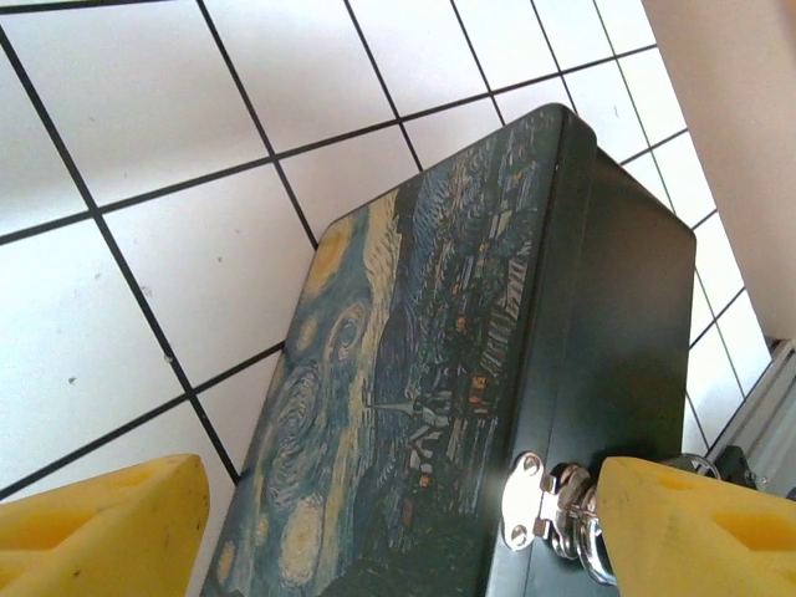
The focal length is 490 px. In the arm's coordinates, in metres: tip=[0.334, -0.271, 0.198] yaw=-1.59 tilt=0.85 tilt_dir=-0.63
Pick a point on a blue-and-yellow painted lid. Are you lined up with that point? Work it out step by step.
Blue-and-yellow painted lid: pixel (411, 361)
Where the gripper would land if it went straight down: (198, 430)
Offset right in the picture ≈ 0.043 m
Offset up in the picture ≈ 0.029 m
Picture right, in the arm's axes = (cos(yaw), sin(yaw)) = (cos(-1.59), sin(-1.59)) = (-0.019, -1.000)
Picture up, in the arm's axes = (-sin(yaw), cos(yaw)) = (1.000, -0.019)
Move = offset right · picture right + offset up · picture up = 0.043 · (-0.019, -1.000) + 0.029 · (1.000, -0.019) = (0.028, -0.044) m
Target = tip + move = (0.334, -0.271) + (0.028, -0.044) = (0.362, -0.315) m
Distance to move = √(0.028² + (-0.044)²) = 0.052 m
Lined up (within 0.02 m)? 0.052 ≥ 0.02, so no
